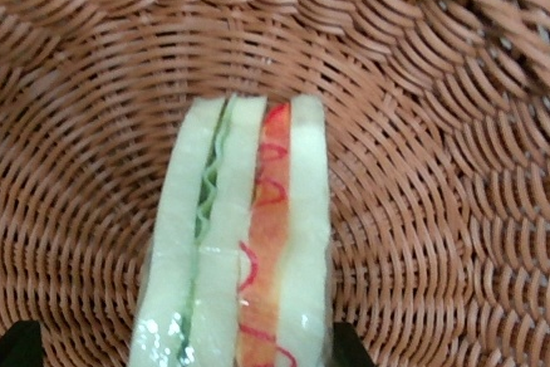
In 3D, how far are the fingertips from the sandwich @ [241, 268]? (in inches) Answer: Distance is 1.8 in.
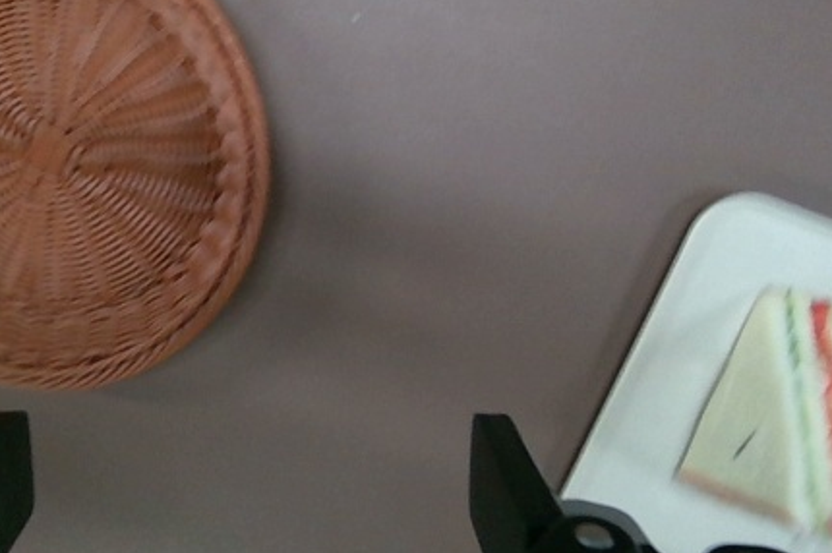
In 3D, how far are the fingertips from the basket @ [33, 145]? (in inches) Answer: Distance is 14.7 in.
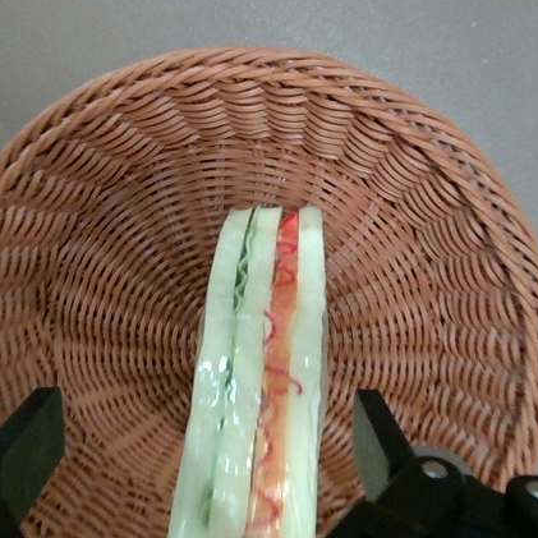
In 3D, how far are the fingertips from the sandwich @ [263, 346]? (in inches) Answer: Distance is 1.5 in.
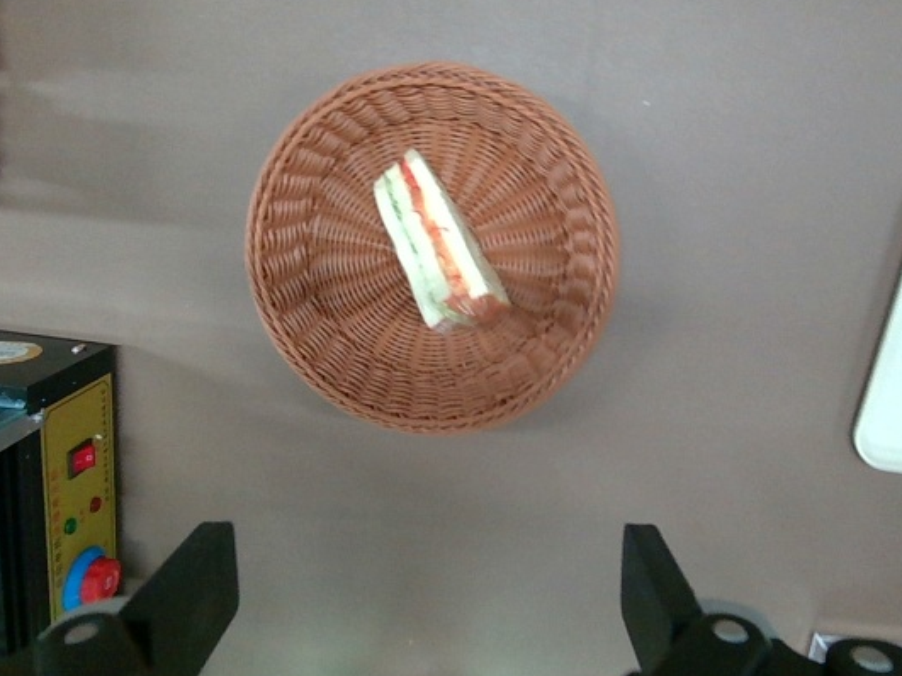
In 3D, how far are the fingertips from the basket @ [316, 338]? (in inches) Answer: Distance is 16.6 in.
